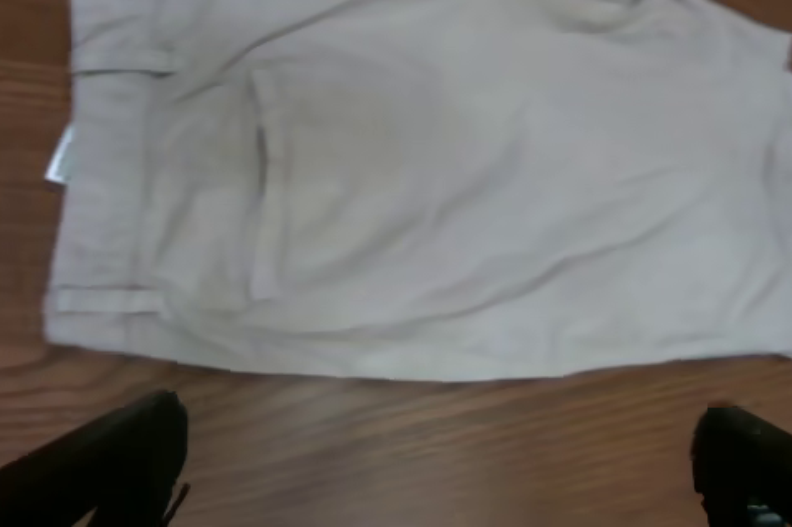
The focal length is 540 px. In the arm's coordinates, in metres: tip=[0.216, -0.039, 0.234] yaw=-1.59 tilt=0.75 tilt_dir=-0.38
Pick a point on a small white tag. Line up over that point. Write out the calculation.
Small white tag: at (57, 173)
Where the gripper would land: (317, 377)
Error right in the image ≈ -0.147 m
Error up in the image ≈ 0.109 m
Image right, in the arm's axes = (cos(yaw), sin(yaw)) = (cos(-1.59), sin(-1.59)) = (-0.019, -1.000)
Image up, in the arm's axes = (-sin(yaw), cos(yaw)) = (1.000, -0.019)
Move = error right × image right + error up × image up = -0.147 × (-0.019, -1.000) + 0.109 × (1.000, -0.019) = (0.112, 0.145) m
Goal = tip + move = (0.216, -0.039) + (0.112, 0.145) = (0.328, 0.106) m
Length of the move = √(0.112² + 0.145²) = 0.183 m
Already lined up (within 0.02 m)? 0.183 ≥ 0.02, so no
